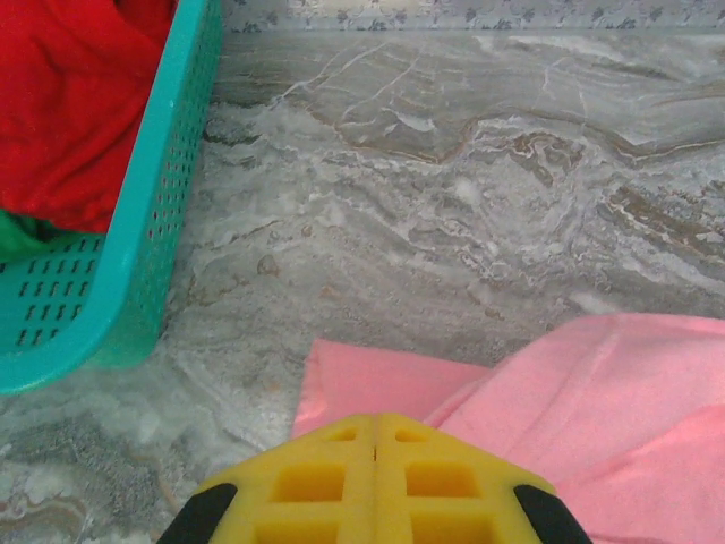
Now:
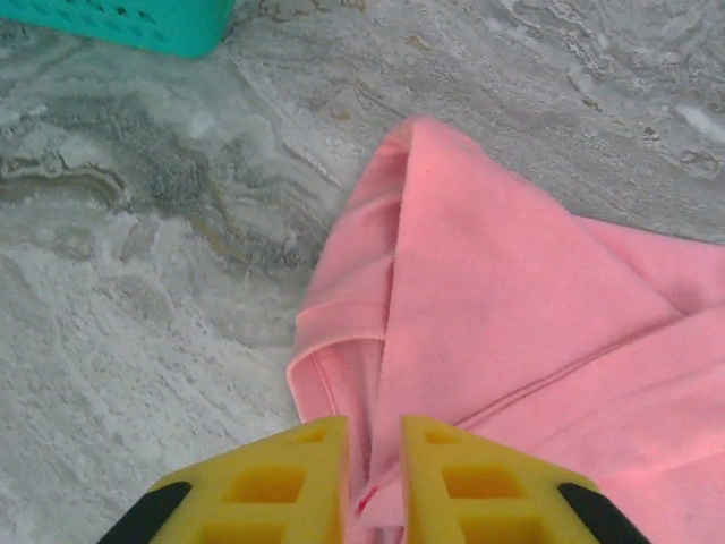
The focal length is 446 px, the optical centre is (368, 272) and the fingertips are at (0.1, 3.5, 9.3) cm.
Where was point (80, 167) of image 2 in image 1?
[44, 500]
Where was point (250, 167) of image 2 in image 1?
[197, 461]
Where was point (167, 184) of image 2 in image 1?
[124, 498]
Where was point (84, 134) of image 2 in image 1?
[46, 464]
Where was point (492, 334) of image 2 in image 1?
out of view
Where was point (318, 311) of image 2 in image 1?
out of view
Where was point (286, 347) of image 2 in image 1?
out of view
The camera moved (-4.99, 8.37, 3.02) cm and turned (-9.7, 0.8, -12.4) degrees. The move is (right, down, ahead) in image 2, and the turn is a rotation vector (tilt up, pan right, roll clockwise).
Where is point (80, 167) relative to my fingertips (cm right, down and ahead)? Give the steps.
Same point in image 1: (44, 500)
Lens distortion: small
Without the rotation = (44, 500) rotated by (9.7, -0.8, 12.4) degrees = (21, 344)
Shift in y = 344 - 167 = 177 px
Pixels from centre = 344 - 272 = 72 px
Depth = (focal length * move down - pixels from centre * move ahead) / shift = (446 * 8.37 - 72 * 3.02) / 177 = (3733.02 - 217.44) / 177 = 3515.58 / 177 = 19.9 cm
Right of the camera ~ -13.0 cm
Down from the camera ~ -4.8 cm
From the fingertips = (right, down, depth) - fingertips = (-13.0, -4.8, 19.9) - (0.1, 3.5, 9.3) = (-13.1, -8.3, 10.6) cm
Between the fingers? no
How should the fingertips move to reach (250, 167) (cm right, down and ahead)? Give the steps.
Same point in image 1: (197, 461)
Lens distortion: small
Without the rotation = (197, 461) rotated by (9.7, -0.8, 12.4) degrees = (171, 339)
Shift in y = 339 - 167 = 172 px
Pixels from centre = 339 - 272 = 67 px
Depth = (focal length * move down - pixels from centre * move ahead) / shift = (446 * 8.37 - 67 * 3.02) / 172 = (3733.02 - 202.34) / 172 = 3530.68 / 172 = 20.5 cm
Right of the camera = (x - centre x) * depth / focal length = (250 - 368) * 20.5 / 446 = -5.4 cm
Down from the camera = (y - centre y) * depth / focal length = (167 - 272) * 20.5 / 446 = -4.8 cm
From the fingertips = (right, down, depth) - fingertips = (-5.4, -4.8, 20.5) - (0.1, 3.5, 9.3) = (-5.5, -8.3, 11.2) cm
Between the fingers? no
